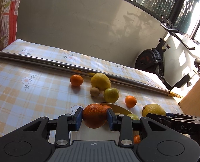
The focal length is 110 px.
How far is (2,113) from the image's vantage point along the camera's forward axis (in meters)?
0.164

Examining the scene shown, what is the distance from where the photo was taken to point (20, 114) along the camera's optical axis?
18.8 cm

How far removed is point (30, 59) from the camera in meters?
0.315

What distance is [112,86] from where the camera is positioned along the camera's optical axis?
1.314 feet

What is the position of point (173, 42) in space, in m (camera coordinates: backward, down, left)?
(-1.237, -0.568, -1.066)

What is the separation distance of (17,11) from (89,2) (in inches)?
34.10

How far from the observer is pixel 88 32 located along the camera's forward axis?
4.433ft

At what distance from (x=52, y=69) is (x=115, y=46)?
1321 mm

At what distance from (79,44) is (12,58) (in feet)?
4.024

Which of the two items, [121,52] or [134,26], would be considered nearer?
[134,26]

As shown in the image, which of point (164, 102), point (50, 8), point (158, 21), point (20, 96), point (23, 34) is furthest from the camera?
point (158, 21)

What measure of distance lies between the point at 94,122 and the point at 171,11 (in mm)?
2146

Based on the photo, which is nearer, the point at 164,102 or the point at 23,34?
the point at 164,102

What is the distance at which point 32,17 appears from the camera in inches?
42.08

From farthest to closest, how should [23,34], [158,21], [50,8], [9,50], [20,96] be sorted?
[158,21]
[23,34]
[50,8]
[9,50]
[20,96]

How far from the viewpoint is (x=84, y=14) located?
1195 millimetres

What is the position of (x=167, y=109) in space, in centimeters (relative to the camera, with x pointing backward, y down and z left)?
(-41.9, 12.9, -31.1)

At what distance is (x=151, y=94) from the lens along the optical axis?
46.8 cm

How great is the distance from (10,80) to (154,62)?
134.6cm

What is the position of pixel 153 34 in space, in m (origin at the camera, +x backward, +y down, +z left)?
(-1.450, -0.724, -0.846)

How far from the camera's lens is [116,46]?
1529 millimetres

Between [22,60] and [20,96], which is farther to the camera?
[22,60]

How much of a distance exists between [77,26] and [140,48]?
0.995 metres
